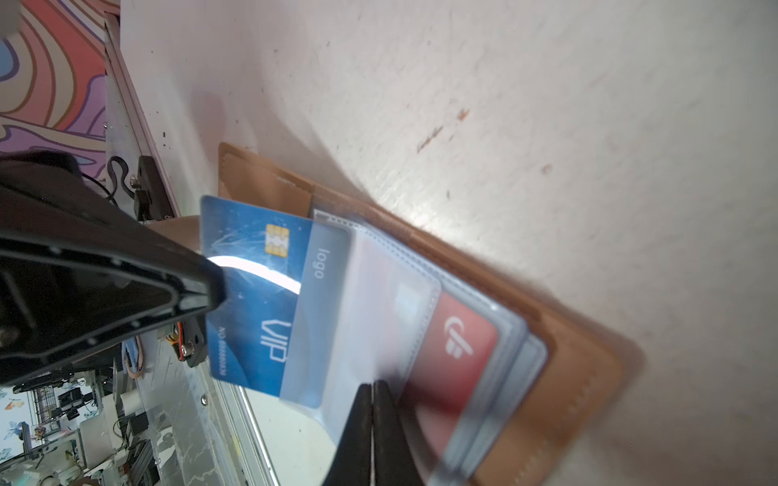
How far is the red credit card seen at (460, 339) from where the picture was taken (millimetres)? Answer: Estimated at 74 millimetres.
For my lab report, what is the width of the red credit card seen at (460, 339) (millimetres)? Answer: Around 18 millimetres across.
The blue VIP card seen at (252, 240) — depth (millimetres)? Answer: I'd say 99 millimetres.
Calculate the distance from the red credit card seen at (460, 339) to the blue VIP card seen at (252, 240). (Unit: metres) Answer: 0.077 metres
